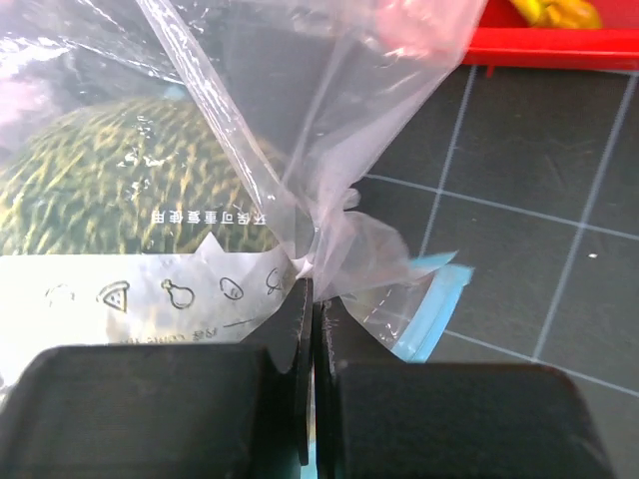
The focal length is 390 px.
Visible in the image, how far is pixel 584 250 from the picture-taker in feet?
0.935

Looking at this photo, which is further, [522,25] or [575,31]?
[522,25]

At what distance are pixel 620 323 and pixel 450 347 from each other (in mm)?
121

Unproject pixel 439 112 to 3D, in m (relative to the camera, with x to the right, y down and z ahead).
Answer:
(0.094, -0.100, 0.307)

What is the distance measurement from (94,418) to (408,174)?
1.015ft

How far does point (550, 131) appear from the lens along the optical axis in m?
0.285

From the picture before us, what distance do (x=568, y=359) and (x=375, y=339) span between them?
28.3 centimetres

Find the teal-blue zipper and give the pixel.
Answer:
(435,311)

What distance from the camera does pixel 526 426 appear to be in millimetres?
31

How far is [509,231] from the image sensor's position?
0.983 ft

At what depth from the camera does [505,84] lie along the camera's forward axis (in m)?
0.291

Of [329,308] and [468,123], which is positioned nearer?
[329,308]

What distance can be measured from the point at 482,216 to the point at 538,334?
0.101 m

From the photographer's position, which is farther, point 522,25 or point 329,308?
point 522,25

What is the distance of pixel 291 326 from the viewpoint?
9.2cm

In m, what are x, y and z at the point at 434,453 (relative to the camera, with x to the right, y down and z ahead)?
(0.009, 0.016, 0.029)

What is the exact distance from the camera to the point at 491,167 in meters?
0.299

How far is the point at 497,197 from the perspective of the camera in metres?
0.300
